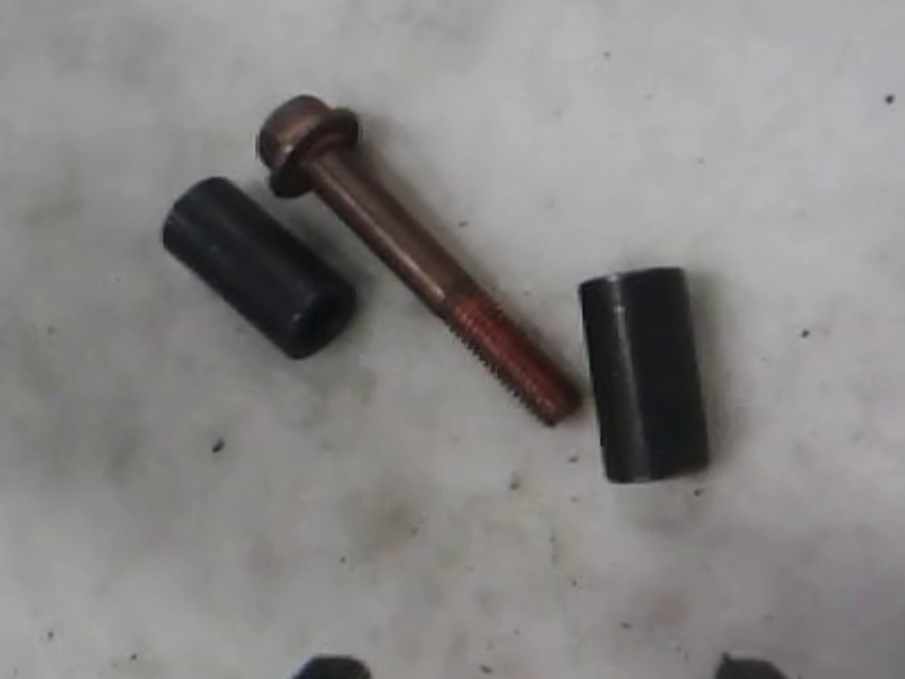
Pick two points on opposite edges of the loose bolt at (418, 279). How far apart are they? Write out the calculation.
True size ≈ 6.5 cm
Endpoints: (277, 108), (509, 390)
Size in pixels = sqrt((509 - 277)^2 + (390 - 108)^2) = 365 px
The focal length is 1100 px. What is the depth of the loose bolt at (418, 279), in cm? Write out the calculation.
Depth = focal length * true size / size in pixels = 1100 * 6.5 / 365 = 19.6 cm
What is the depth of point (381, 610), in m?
0.216
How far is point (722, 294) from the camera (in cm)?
18.7
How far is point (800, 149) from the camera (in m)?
0.181
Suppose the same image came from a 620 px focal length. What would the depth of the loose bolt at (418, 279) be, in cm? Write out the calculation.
Depth = focal length * true size / size in pixels = 620 * 6.5 / 365 = 11.0 cm
